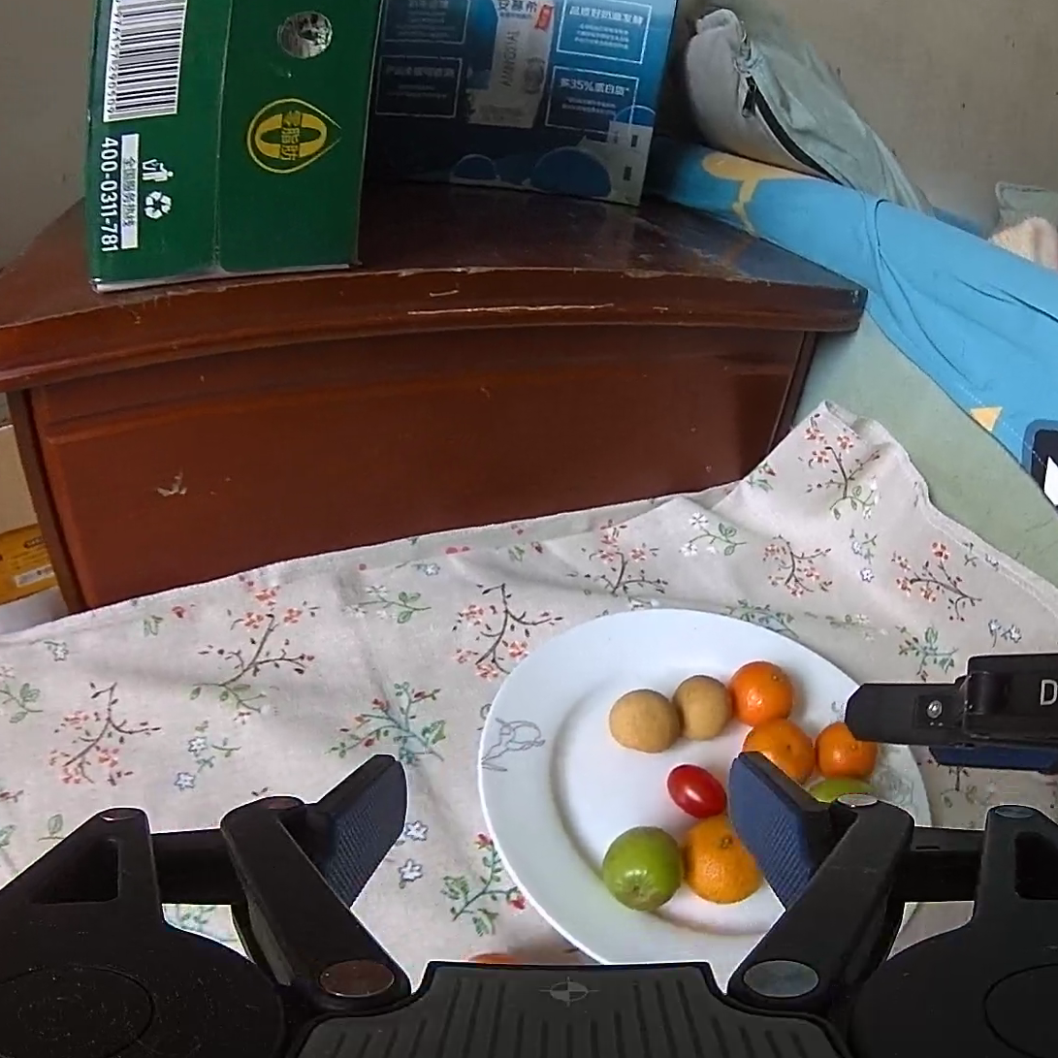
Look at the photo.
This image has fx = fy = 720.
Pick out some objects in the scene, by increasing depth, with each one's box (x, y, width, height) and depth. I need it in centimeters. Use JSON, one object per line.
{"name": "green fruit", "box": [601, 826, 81, 86], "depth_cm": 24.0}
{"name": "orange fruit", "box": [682, 816, 81, 88], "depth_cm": 24.7}
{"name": "green fruit", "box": [808, 777, 65, 26], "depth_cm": 28.2}
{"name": "red tomato", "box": [667, 764, 60, 55], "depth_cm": 28.4}
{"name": "white plate", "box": [479, 609, 452, 376], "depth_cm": 28.6}
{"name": "orange fruit", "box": [742, 720, 75, 63], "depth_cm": 29.8}
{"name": "orange fruit", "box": [816, 721, 62, 58], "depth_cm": 29.8}
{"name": "brown longan fruit", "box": [608, 689, 73, 64], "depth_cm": 30.2}
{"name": "brown longan fruit", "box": [672, 675, 61, 66], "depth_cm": 31.4}
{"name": "orange fruit", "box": [729, 661, 64, 65], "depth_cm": 32.2}

